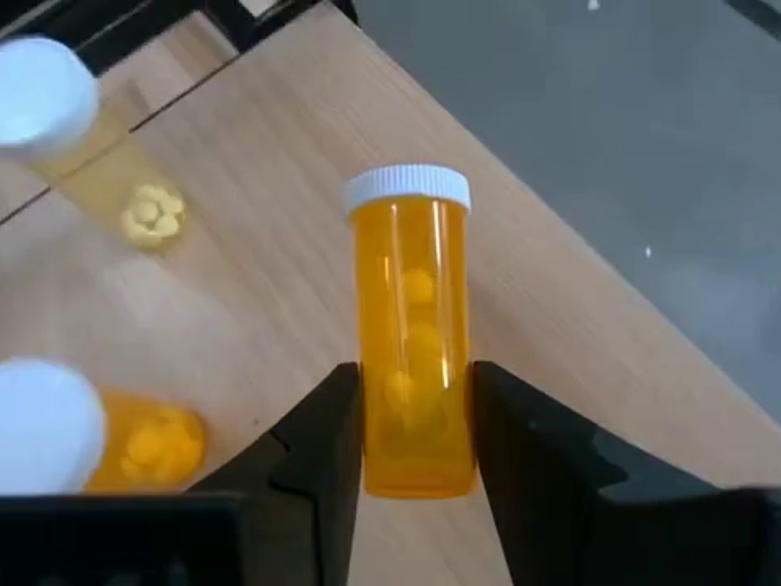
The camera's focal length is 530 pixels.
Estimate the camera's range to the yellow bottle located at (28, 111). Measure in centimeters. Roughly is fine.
11 cm
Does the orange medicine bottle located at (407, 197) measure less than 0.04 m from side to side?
yes
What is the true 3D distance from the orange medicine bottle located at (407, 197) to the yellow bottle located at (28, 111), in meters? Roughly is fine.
0.08 m
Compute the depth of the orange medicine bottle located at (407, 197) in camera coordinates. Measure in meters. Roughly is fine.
0.10 m
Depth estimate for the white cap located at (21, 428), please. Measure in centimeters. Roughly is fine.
9 cm
